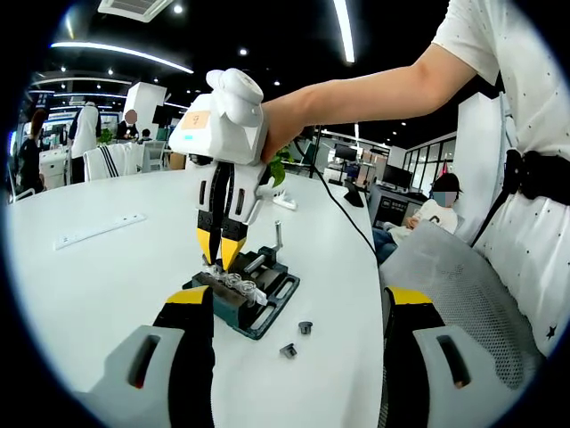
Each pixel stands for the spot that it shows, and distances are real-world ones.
I'm wondering how far point <216, 234> is from point <399, 133>. -> ~620.2 cm
I'm wondering how far point <381, 288> is from point <141, 200>. -> ~74.7 cm
I'm wondering how far point <280, 278> is from point <375, 93>. -> ~29.9 cm
How far is point <399, 133> from me, looking through this camera? -> ~483.6 cm
Tell me the distance from the viewpoint to point <280, 278>. -> ~29.3 cm
